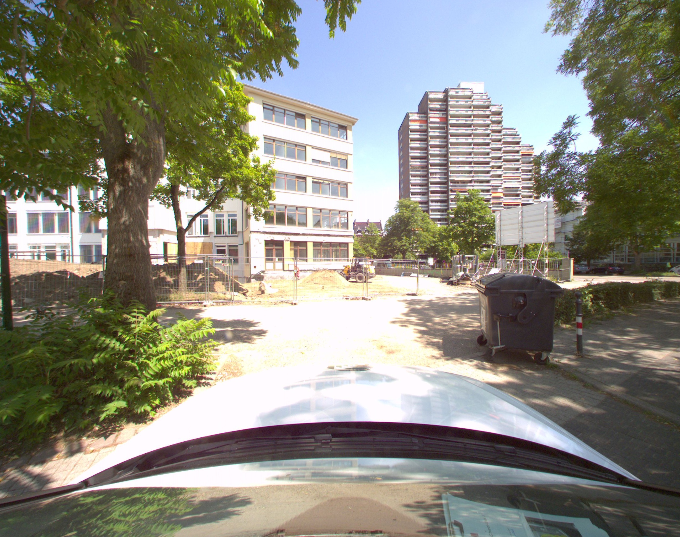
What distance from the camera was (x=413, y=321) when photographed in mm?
7259

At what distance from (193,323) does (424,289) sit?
55.9 feet

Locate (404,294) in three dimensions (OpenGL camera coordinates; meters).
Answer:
(3.48, -1.56, -14.88)

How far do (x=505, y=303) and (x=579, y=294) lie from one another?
443 centimetres

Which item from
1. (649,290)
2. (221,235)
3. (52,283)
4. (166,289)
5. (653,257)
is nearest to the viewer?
(649,290)

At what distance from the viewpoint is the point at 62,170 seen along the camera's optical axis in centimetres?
215

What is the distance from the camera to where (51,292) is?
412 inches

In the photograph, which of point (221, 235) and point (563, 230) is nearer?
point (221, 235)

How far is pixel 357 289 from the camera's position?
57.6ft

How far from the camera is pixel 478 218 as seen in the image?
32.0 metres

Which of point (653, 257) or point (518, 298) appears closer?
point (518, 298)

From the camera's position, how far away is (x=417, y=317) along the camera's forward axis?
7928 millimetres

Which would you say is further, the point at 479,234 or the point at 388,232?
the point at 388,232

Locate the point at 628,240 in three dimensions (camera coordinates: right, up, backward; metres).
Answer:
(39.16, 3.69, -35.14)

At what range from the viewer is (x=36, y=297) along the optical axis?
10081mm

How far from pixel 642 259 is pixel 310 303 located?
178 feet

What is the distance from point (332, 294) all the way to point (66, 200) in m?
12.4

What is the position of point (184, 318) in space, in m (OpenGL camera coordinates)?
(-2.32, -0.74, -3.69)

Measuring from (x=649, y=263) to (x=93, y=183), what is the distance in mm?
59686

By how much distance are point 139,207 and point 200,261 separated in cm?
735

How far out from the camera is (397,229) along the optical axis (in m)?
43.2

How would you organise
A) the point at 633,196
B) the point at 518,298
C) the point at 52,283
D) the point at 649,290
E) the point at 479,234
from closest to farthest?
1. the point at 518,298
2. the point at 633,196
3. the point at 649,290
4. the point at 52,283
5. the point at 479,234

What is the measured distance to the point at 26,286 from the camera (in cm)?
1045
